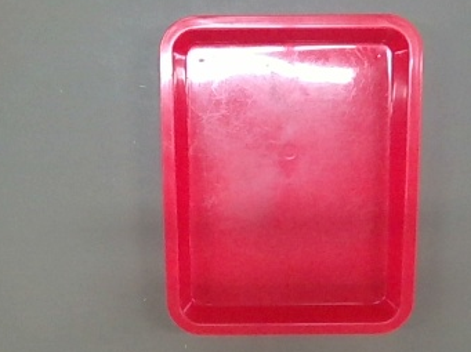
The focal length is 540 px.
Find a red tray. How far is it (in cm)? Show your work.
Pixel: (290, 112)
Edges: (290, 17), (290, 333)
Apparent size = 333 - 17 = 316 px
Real size: about 32.7 cm
Distance = focal length * real size / apparent size = 540 * 32.7 / 316 = 55.9 cm
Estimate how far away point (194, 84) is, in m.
0.567
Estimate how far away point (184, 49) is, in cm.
55.2
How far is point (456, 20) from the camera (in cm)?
55.5
